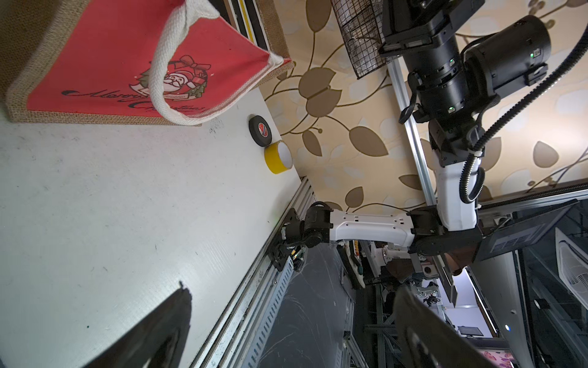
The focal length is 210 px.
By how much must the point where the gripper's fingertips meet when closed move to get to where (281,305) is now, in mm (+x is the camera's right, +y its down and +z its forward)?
(-29, 231, 410)

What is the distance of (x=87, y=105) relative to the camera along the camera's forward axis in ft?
0.848

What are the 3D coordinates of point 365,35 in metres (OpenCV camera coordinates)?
(0.185, -0.354, 0.523)

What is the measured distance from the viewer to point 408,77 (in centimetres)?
29.8

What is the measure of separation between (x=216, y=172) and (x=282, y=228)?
0.784 feet

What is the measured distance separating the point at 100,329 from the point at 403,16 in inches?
19.61

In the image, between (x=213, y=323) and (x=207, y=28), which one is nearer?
(x=207, y=28)

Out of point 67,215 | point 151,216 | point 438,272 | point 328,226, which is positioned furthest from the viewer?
point 438,272

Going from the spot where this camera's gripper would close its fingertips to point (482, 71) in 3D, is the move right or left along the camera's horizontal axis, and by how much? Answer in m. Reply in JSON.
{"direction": "right", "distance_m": 0.243}

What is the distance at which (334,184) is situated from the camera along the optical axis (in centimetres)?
84.0

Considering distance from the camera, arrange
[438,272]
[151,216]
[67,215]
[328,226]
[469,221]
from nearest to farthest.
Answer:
[67,215] < [151,216] < [469,221] < [328,226] < [438,272]

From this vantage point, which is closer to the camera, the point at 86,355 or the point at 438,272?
the point at 86,355

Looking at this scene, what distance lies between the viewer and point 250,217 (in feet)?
1.642

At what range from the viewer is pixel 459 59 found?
26.9cm

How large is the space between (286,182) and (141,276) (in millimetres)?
471

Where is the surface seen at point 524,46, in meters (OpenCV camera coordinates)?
(0.278, -0.154, 0.245)

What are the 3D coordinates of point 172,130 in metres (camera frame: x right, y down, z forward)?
(-0.225, -0.092, 0.381)

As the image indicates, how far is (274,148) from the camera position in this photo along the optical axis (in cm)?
61.1

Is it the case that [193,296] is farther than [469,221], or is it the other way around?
[469,221]

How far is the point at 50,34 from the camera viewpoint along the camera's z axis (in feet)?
0.521

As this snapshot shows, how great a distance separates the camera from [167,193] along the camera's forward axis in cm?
34.2

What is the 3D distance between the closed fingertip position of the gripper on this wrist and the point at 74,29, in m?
0.254

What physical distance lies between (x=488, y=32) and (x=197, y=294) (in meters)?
0.864

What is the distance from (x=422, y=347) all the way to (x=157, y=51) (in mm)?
257

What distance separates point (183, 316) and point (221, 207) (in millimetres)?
358

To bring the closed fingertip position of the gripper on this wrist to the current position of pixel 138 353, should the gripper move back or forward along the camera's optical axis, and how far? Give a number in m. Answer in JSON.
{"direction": "back", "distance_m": 0.032}

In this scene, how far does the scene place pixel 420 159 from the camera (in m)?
0.665
